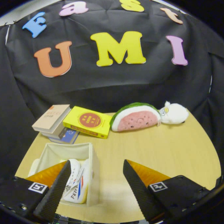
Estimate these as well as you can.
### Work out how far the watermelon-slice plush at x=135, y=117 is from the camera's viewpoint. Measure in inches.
21.6in

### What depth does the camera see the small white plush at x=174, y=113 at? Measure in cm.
54.9cm

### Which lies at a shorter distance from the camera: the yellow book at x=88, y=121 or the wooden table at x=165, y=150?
the wooden table

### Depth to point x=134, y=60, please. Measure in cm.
67.2cm

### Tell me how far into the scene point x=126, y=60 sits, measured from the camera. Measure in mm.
673mm

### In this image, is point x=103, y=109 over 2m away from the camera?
no

